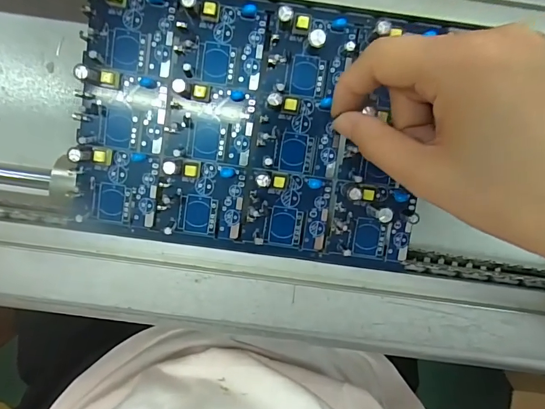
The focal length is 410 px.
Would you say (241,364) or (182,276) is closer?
(182,276)

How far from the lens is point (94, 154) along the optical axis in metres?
0.214

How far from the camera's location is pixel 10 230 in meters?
0.224

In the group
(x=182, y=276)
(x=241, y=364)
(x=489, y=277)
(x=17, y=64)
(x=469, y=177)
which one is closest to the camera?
(x=469, y=177)

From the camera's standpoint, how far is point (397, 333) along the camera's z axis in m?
0.233

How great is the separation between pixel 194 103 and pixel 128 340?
21.8 cm

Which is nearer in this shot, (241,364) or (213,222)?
(213,222)

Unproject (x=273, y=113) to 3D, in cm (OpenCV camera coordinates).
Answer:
(0.1, -5.0, 22.4)

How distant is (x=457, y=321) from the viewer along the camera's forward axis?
0.230 m

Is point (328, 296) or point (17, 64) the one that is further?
point (17, 64)

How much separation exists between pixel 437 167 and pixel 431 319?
10.6 centimetres

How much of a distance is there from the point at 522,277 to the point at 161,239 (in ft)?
0.702

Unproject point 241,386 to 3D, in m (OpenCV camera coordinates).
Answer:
(-0.021, 0.120, 0.272)

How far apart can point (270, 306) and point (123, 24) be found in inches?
6.79

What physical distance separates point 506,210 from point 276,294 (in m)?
0.122

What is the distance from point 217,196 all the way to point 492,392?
122.7cm

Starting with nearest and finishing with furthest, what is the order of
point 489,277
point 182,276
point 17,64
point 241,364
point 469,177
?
point 469,177 < point 182,276 < point 489,277 < point 241,364 < point 17,64

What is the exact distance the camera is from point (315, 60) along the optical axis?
0.221 metres

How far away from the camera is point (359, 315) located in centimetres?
23.1

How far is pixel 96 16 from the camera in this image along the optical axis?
21.0cm

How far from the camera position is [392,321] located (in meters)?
0.232

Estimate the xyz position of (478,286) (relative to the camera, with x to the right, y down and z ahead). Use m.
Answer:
(0.119, 0.047, 0.240)

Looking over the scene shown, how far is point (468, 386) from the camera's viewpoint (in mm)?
1193
